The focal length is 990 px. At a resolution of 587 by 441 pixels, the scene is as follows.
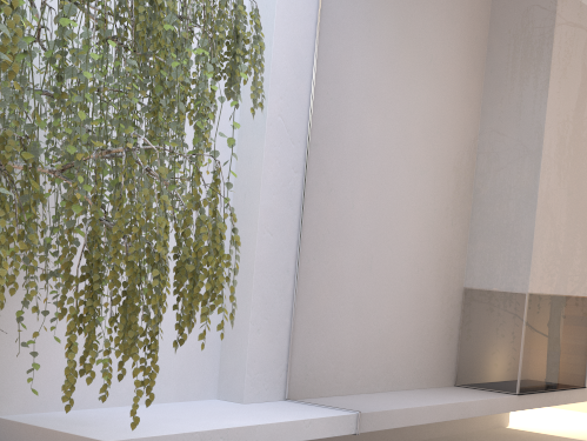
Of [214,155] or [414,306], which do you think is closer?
[214,155]

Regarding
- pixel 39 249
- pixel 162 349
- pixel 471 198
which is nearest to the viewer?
pixel 39 249

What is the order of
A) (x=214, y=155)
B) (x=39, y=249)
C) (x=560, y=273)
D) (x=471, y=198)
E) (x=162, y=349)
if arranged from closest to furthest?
(x=39, y=249) → (x=214, y=155) → (x=560, y=273) → (x=471, y=198) → (x=162, y=349)

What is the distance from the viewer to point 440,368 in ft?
15.2

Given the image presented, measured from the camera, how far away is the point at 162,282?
9.41ft

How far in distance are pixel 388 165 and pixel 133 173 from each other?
2213mm

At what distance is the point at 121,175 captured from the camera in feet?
9.49

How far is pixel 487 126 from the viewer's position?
4586mm

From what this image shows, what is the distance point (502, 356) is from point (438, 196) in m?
0.85

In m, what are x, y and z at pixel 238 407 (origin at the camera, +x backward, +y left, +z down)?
(-4.94, 0.26, 0.91)

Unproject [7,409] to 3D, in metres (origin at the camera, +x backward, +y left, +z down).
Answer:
(-4.39, 1.14, 0.79)

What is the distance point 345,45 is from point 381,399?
1.79m

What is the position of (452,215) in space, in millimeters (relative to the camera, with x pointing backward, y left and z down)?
(-4671, -725, -31)

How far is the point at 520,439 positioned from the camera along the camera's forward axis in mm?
4290

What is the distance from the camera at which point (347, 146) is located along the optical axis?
16.9 feet

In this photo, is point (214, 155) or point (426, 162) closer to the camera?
point (214, 155)

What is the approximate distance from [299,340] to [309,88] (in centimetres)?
129

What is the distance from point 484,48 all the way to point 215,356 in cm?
201

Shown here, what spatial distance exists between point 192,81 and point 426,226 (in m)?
1.58

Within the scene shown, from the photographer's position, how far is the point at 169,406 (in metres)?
4.87

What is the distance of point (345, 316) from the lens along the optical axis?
199 inches

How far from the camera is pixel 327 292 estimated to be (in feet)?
16.9
